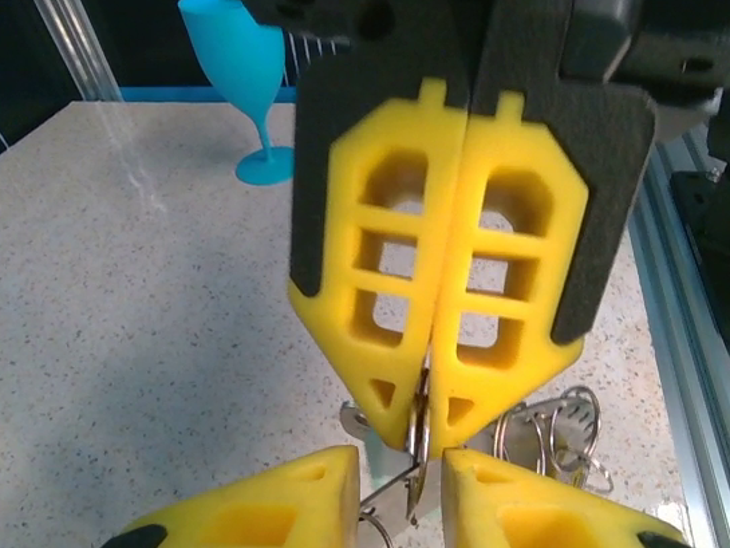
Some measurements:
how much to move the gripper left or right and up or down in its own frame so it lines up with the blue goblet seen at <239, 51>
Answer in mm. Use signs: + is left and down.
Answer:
[137, -49]
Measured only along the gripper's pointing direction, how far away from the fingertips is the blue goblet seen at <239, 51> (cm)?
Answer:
40.5
